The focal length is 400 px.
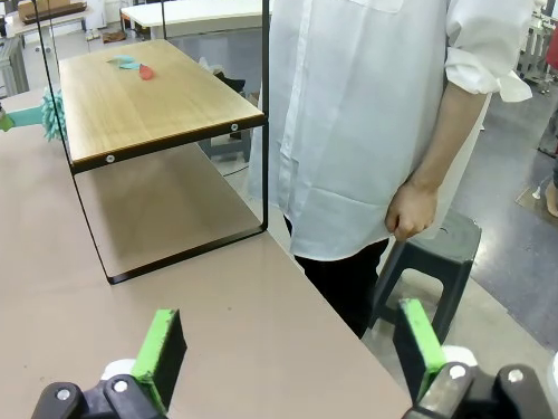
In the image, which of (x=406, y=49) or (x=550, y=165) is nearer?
(x=406, y=49)

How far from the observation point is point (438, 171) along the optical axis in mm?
563

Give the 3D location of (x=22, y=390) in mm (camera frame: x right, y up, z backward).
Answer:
(-253, -181, -314)

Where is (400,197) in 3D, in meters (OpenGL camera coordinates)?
(0.190, 0.019, -0.612)

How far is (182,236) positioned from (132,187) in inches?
5.83

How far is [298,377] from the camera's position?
358mm

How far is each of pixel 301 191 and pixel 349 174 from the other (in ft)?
0.33

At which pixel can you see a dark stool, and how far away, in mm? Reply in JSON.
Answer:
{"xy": [434, 249], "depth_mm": 1199}

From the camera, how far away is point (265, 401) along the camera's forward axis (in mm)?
336

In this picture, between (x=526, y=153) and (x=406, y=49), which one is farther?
(x=526, y=153)

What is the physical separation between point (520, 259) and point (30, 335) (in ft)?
6.44

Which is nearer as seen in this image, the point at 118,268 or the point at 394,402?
the point at 394,402

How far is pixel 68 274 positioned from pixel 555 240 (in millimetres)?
2214

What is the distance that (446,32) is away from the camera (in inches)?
18.22

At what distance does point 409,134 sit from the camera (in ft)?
1.82

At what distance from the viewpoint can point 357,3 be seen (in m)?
0.48

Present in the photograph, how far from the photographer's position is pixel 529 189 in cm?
219.8

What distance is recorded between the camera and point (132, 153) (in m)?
0.37
